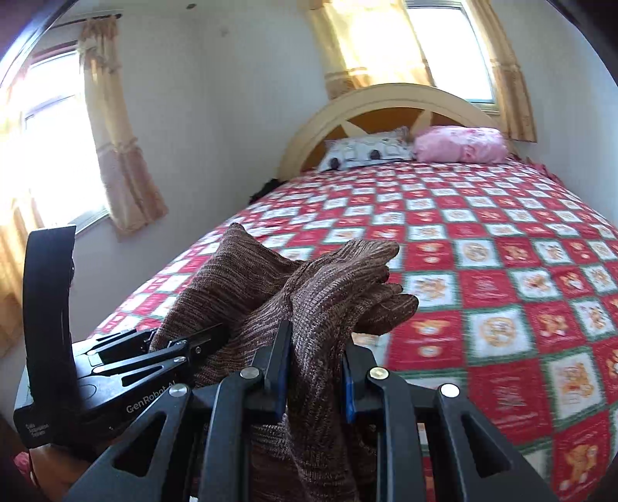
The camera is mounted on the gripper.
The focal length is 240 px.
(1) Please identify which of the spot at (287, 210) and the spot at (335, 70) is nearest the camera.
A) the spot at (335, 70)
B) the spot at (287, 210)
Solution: B
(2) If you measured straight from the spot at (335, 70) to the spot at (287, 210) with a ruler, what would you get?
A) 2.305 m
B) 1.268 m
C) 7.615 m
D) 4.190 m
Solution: B
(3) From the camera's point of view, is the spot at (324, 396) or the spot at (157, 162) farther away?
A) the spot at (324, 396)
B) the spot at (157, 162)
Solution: B
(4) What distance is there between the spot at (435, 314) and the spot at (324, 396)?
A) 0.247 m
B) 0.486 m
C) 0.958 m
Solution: A
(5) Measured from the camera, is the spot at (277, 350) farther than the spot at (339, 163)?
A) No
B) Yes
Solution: A
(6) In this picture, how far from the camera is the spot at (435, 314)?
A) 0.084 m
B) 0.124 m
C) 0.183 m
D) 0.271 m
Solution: D
